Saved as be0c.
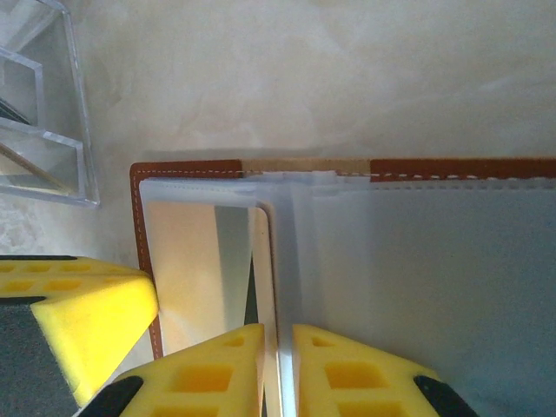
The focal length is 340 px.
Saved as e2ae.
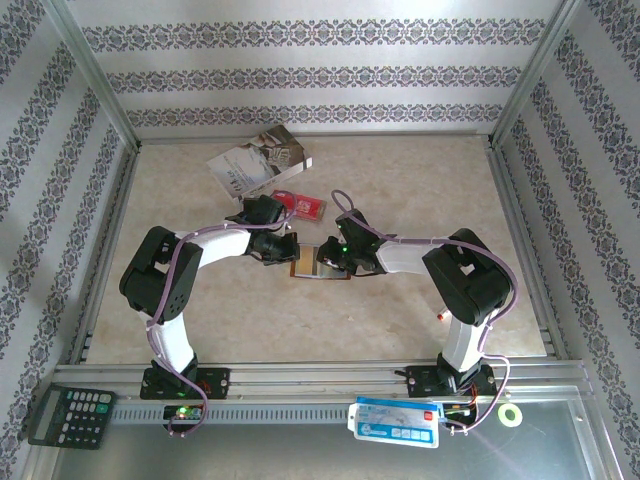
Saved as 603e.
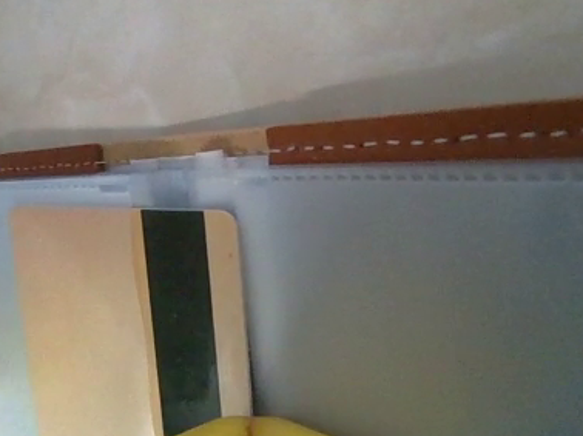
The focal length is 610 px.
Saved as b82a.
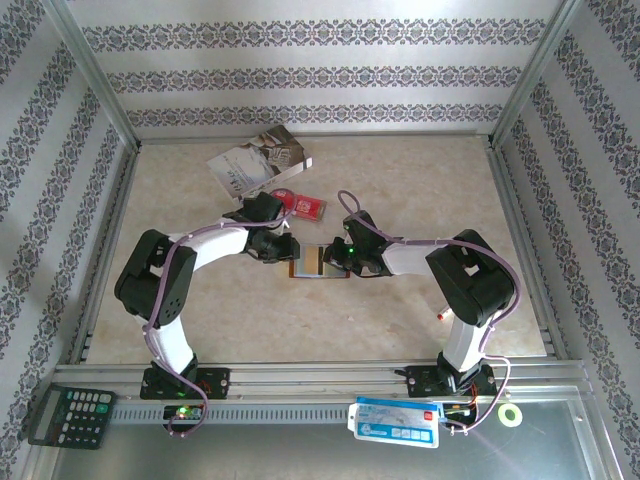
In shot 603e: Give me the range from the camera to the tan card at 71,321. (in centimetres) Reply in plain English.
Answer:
11.1 cm or so.
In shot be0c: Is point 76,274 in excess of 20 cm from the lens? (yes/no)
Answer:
no
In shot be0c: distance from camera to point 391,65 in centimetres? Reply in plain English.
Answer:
About 7.1 cm.
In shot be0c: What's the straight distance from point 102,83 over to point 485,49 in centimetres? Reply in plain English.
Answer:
Roughly 14.8 cm.
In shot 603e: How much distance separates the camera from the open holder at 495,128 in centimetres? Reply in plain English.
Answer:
6.5 cm.
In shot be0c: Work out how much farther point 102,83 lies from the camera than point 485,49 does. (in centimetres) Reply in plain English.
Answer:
8.9 cm behind.
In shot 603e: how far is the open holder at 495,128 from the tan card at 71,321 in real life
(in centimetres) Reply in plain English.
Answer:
They're about 8.3 cm apart.
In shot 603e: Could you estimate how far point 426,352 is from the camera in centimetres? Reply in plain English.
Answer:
Maybe 7.0 cm.
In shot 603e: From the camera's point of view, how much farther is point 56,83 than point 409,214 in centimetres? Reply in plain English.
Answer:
Around 5.2 cm, I think.
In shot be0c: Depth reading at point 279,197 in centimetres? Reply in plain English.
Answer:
Depth: 8.4 cm.
